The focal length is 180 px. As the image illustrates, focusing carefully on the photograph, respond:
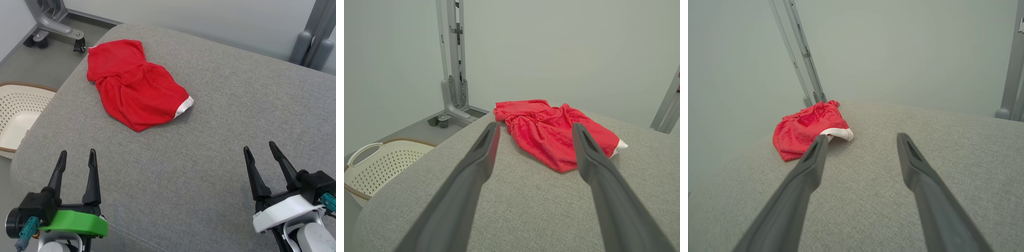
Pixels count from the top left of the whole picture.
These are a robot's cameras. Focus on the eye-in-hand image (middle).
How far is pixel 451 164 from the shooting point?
319mm

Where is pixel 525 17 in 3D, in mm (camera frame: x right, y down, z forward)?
(61, -474, 762)

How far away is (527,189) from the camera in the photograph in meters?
0.271

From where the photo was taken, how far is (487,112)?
111.5 centimetres

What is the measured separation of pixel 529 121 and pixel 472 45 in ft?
2.485

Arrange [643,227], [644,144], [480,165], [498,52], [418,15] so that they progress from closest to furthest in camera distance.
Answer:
1. [643,227]
2. [480,165]
3. [644,144]
4. [418,15]
5. [498,52]

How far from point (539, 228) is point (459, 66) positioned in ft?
3.223

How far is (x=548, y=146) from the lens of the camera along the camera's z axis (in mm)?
300

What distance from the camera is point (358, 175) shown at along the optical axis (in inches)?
24.11

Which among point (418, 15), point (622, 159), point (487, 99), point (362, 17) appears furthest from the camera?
point (487, 99)

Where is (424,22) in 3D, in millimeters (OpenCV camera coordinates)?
(-375, -448, 784)

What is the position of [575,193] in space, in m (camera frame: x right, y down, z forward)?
(0.094, 0.101, 0.262)

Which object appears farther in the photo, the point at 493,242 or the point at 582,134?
the point at 493,242

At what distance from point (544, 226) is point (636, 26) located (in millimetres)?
736

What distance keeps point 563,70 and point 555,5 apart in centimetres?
26.2

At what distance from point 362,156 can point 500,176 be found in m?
0.603

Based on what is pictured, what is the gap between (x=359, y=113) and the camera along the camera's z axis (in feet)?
2.317

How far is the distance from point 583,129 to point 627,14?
0.742 metres

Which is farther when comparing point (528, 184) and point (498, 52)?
point (498, 52)

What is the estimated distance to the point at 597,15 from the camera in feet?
2.074

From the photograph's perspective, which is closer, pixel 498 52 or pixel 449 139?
pixel 449 139

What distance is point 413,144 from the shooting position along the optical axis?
720mm

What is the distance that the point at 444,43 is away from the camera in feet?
2.958
